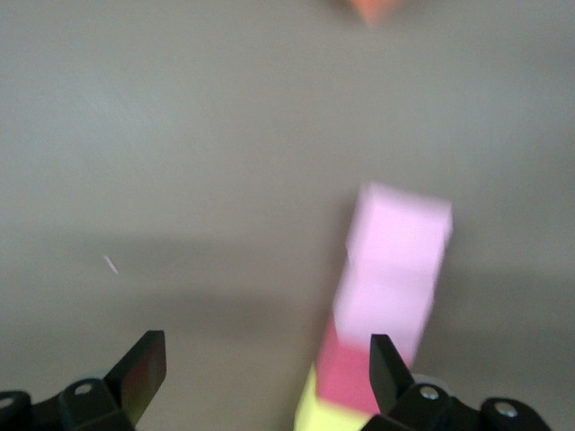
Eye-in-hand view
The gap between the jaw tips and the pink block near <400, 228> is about 0.146 m.
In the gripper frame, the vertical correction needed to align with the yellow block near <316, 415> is 0.109 m down.
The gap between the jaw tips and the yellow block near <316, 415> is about 0.159 m.
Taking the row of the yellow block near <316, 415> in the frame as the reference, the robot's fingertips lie above it.
